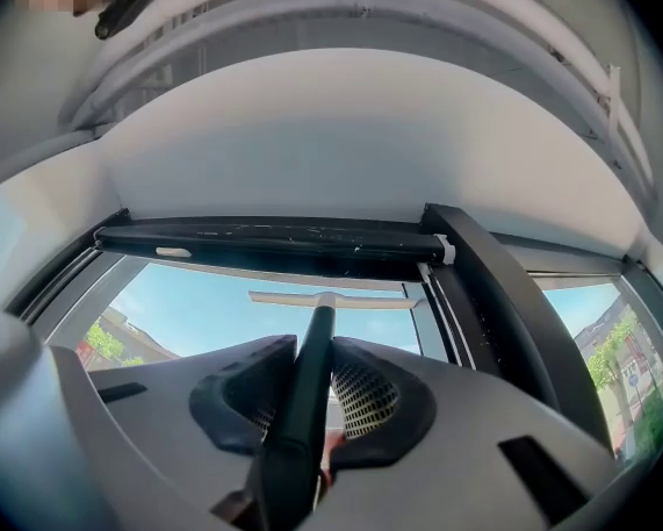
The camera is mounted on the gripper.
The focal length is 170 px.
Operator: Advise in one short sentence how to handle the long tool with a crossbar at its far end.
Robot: Hold it firmly by the shaft and keep the crossbar from knocking the window frame.
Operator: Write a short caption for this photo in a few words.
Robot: Wrist view of a T-shaped tool by a window
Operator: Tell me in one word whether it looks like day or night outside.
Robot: Day
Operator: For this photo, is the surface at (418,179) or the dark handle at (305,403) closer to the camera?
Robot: Going with the dark handle at (305,403).
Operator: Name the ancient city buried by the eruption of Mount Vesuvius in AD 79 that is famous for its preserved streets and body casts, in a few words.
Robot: Pompeii
